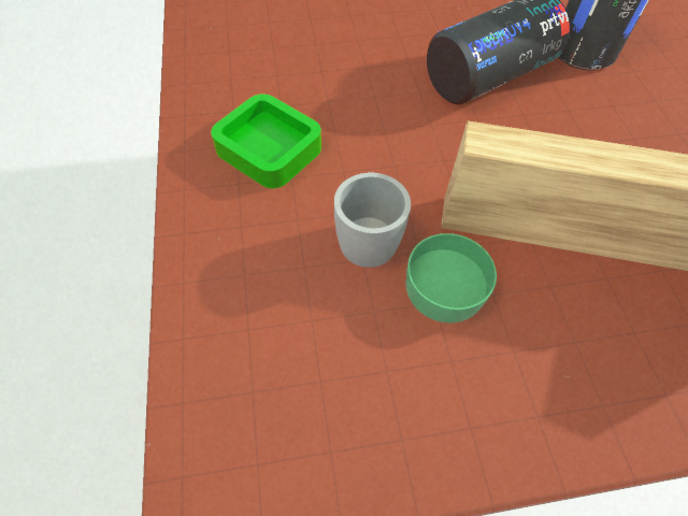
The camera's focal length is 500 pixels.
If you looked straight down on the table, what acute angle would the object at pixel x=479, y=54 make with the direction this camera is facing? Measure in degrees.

55

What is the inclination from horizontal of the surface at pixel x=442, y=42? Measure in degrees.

88

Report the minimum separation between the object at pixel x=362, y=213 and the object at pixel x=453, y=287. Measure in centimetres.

1.2

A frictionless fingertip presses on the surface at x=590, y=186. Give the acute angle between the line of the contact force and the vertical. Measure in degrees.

90

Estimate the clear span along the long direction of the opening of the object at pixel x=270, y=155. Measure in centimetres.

6.0

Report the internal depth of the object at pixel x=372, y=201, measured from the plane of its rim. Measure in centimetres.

4.4

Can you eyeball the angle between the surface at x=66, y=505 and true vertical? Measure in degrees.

90

